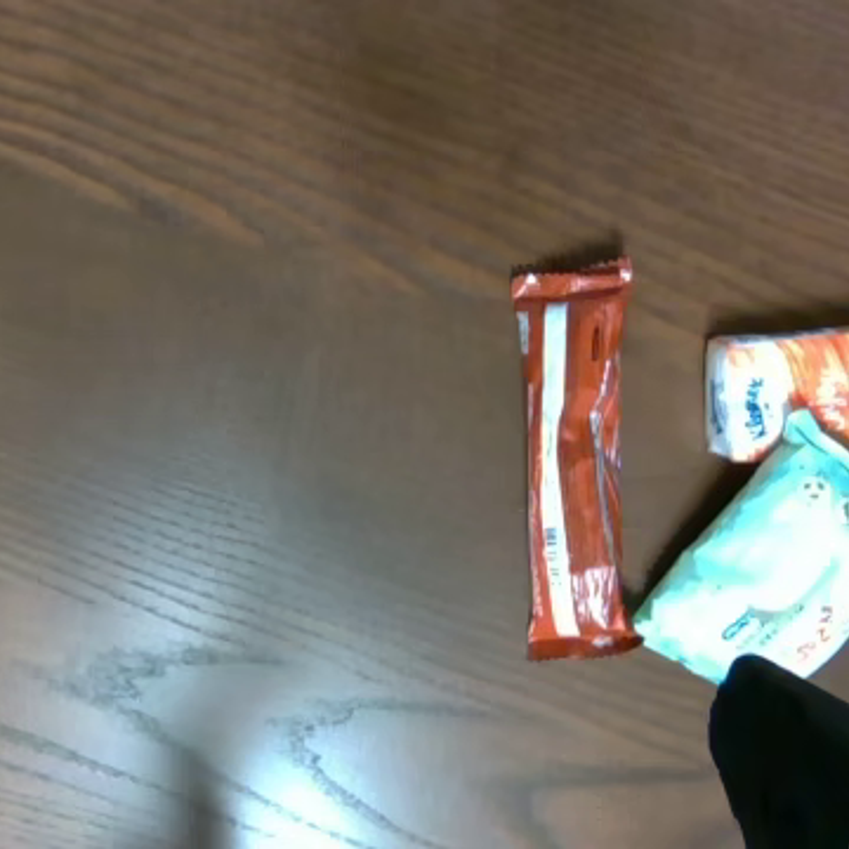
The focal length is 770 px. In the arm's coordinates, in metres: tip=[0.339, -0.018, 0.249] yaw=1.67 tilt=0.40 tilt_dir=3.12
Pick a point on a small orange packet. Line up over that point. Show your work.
Small orange packet: at (824, 373)
Spot straight below the gripper: (312, 464)
Offset right in the image ≈ 0.218 m
Offset up in the image ≈ 0.044 m
Image right, in the arm's axes = (cos(yaw), sin(yaw)) = (cos(1.67), sin(1.67)) = (-0.099, 0.995)
Image up, in the arm's axes = (-sin(yaw), cos(yaw)) = (-0.995, -0.099)
Move = offset right × image right + offset up × image up = 0.218 × (-0.099, 0.995) + 0.044 × (-0.995, -0.099) = (-0.065, 0.213) m
New position = tip + move = (0.339, -0.018) + (-0.065, 0.213) = (0.274, 0.195) m
Length of the move = √((-0.065)² + 0.213²) = 0.223 m
Lined up before moving (within 0.02 m)? 0.223 ≥ 0.02, so no
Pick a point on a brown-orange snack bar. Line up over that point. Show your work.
Brown-orange snack bar: at (567, 303)
Spot straight below the gripper: (312, 464)
Offset right in the image ≈ 0.111 m
Offset up in the image ≈ 0.074 m
Image right, in the arm's axes = (cos(yaw), sin(yaw)) = (cos(1.67), sin(1.67)) = (-0.099, 0.995)
Image up, in the arm's axes = (-sin(yaw), cos(yaw)) = (-0.995, -0.099)
Move = offset right × image right + offset up × image up = 0.111 × (-0.099, 0.995) + 0.074 × (-0.995, -0.099) = (-0.085, 0.103) m
New position = tip + move = (0.339, -0.018) + (-0.085, 0.103) = (0.254, 0.085) m
Length of the move = √((-0.085)² + 0.103²) = 0.134 m
Lined up before moving (within 0.02 m)? 0.134 ≥ 0.02, so no
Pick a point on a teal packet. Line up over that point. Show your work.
Teal packet: at (767, 593)
Spot straight below the gripper: (312, 464)
Offset right in the image ≈ 0.195 m
Offset up in the image ≈ -0.051 m
Image right, in the arm's axes = (cos(yaw), sin(yaw)) = (cos(1.67), sin(1.67)) = (-0.099, 0.995)
Image up, in the arm's axes = (-sin(yaw), cos(yaw)) = (-0.995, -0.099)
Move = offset right × image right + offset up × image up = 0.195 × (-0.099, 0.995) + (-0.051) × (-0.995, -0.099) = (0.031, 0.199) m
New position = tip + move = (0.339, -0.018) + (0.031, 0.199) = (0.370, 0.181) m
Length of the move = √(0.031² + 0.199²) = 0.201 m
Lined up before moving (within 0.02 m)? 0.201 ≥ 0.02, so no
